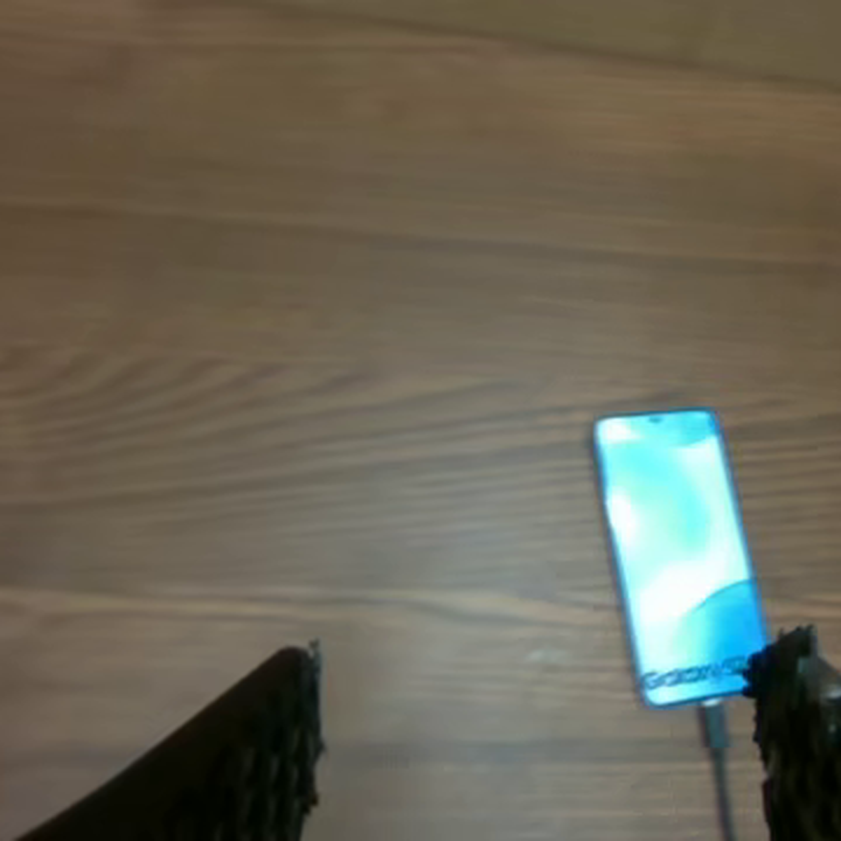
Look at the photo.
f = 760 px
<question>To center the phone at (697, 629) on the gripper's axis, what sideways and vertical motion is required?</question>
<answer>right 9.4 cm and down 20.4 cm</answer>
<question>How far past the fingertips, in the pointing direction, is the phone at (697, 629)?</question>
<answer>24.4 cm</answer>
